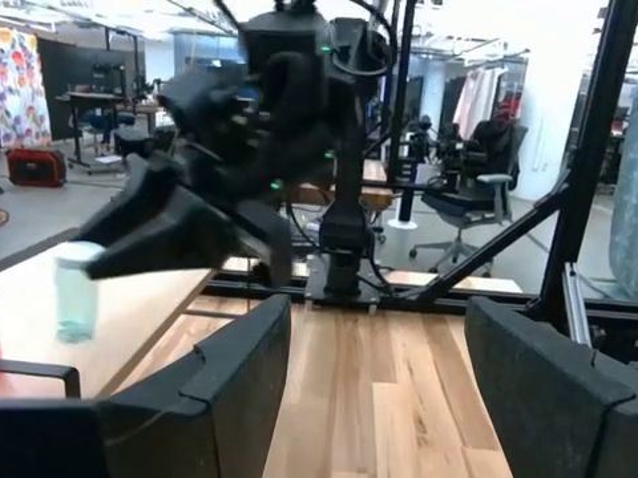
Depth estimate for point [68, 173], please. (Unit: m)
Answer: 4.832 meters
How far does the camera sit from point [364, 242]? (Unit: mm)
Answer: 692 millimeters
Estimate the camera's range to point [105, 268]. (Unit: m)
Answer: 0.286 meters
